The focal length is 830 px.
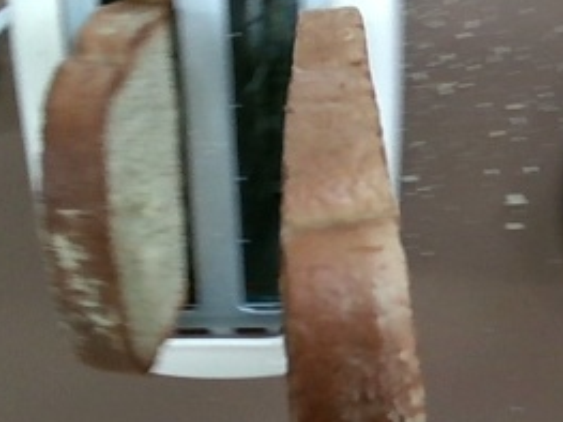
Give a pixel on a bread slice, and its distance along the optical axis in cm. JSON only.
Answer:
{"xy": [354, 367], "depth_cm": 11.0}

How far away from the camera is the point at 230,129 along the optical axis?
299 millimetres

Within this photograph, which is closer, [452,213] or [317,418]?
[317,418]

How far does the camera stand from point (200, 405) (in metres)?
0.524

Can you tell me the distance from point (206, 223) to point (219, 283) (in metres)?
0.024

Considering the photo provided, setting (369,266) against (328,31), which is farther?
(328,31)

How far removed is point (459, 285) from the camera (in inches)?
18.95

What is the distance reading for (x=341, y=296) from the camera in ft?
0.367

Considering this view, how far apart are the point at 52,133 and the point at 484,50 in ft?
0.887

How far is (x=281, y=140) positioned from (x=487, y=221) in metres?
0.194

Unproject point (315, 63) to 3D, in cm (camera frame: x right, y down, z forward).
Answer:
(0.7, -2.9, 16.6)

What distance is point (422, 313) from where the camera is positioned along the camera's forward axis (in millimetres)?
489

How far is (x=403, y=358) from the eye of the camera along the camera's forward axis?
0.362ft

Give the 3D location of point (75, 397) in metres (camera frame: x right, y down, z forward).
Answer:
(-0.122, 0.113, 0.528)

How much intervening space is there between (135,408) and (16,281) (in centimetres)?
10.4

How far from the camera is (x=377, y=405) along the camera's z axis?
11.0cm

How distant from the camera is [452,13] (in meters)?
0.427

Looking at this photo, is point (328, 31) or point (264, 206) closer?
point (328, 31)
